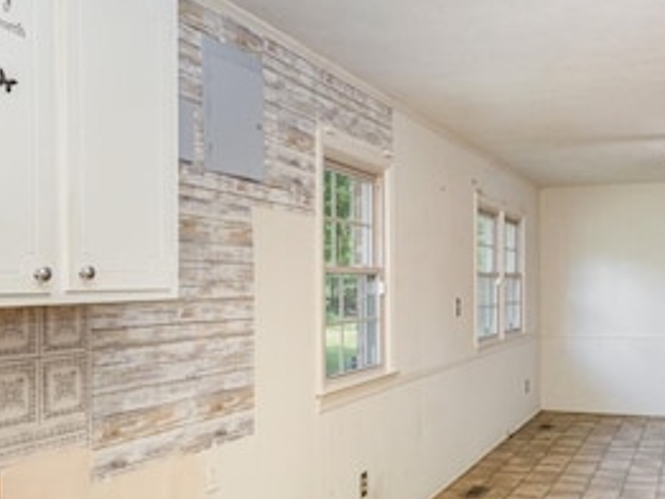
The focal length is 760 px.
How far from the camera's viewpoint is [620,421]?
24.6 ft

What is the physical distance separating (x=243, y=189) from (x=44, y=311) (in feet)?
3.46

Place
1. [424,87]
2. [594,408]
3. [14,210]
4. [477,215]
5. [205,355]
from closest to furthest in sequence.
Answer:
[14,210], [205,355], [424,87], [477,215], [594,408]

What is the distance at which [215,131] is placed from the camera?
2.87 m

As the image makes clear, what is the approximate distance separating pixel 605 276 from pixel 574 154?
234 centimetres

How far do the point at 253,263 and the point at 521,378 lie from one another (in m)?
4.99

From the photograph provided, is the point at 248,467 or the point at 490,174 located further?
the point at 490,174

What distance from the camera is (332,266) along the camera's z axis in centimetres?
387

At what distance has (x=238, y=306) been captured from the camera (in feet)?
9.93

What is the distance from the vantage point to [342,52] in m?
3.57

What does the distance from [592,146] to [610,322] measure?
9.42ft

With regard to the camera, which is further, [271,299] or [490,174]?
[490,174]

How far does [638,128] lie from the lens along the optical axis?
507 centimetres

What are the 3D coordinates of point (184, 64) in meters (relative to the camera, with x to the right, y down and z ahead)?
(-0.50, -0.64, 2.74)

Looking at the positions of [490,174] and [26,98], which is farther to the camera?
[490,174]

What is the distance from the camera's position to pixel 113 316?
95.1 inches

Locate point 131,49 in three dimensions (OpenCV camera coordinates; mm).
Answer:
(-496, -499, 2006)

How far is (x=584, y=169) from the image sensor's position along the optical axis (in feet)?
22.8

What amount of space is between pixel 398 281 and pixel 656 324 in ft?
15.0

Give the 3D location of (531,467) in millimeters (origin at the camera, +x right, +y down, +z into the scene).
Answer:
(1587, 1731, 5812)

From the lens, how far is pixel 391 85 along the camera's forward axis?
414cm

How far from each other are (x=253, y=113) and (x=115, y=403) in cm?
127

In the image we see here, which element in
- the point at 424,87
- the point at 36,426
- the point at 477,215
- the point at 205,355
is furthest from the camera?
the point at 477,215
